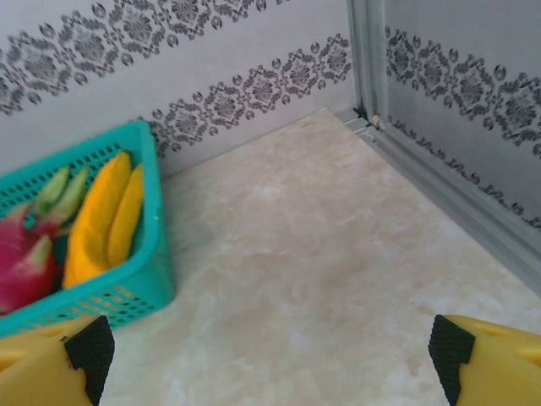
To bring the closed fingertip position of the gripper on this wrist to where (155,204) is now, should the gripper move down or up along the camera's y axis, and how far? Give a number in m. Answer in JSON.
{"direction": "up", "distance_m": 0.037}

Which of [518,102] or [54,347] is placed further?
[518,102]

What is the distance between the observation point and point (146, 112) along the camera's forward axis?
0.450 meters

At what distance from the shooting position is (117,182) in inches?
15.92

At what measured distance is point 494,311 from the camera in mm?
260

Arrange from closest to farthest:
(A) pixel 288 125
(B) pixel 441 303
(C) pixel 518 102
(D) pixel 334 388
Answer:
(D) pixel 334 388
(B) pixel 441 303
(C) pixel 518 102
(A) pixel 288 125

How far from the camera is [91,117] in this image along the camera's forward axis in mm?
431

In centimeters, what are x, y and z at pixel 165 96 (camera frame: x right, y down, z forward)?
(-14.2, -14.8, 44.6)

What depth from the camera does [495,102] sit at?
0.324 meters

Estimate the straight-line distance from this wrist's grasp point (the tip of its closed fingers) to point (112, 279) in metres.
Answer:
0.199

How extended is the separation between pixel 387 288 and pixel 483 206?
6.23 inches

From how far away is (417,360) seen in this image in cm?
25.1

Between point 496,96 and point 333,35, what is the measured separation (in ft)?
0.784

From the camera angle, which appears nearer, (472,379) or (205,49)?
(472,379)

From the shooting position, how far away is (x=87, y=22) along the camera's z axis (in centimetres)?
37.0

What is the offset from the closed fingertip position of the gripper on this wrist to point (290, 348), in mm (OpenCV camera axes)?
(16, 86, 190)

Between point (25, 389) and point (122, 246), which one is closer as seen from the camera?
point (25, 389)

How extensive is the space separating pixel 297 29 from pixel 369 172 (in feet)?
0.722

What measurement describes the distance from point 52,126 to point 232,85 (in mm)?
240

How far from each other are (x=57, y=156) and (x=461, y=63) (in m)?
0.493

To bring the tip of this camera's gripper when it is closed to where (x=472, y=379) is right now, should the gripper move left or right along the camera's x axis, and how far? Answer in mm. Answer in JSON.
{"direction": "right", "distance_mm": 46}

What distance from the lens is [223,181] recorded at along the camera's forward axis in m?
0.472

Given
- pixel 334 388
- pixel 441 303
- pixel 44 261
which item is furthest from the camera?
pixel 44 261

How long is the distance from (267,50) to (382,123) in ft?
0.669

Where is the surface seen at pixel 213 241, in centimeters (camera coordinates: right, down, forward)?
(-6.8, 4.1, 39.6)

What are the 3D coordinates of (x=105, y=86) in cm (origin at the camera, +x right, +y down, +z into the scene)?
(-20.8, -15.1, 41.5)

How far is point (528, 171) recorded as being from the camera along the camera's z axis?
1.055 ft
